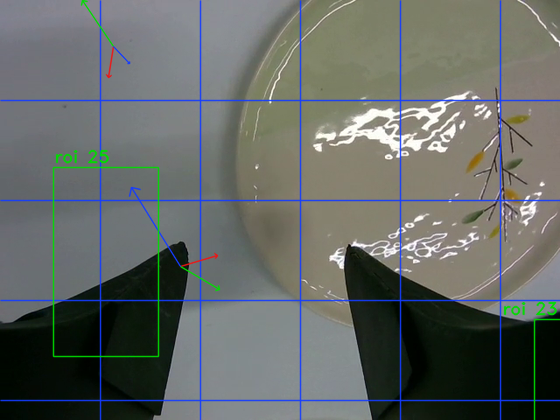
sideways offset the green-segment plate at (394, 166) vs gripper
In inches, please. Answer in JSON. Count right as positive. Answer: {"right_in": 2.7}
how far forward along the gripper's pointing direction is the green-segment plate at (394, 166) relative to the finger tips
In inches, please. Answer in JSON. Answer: {"estimate_in": 2.4}
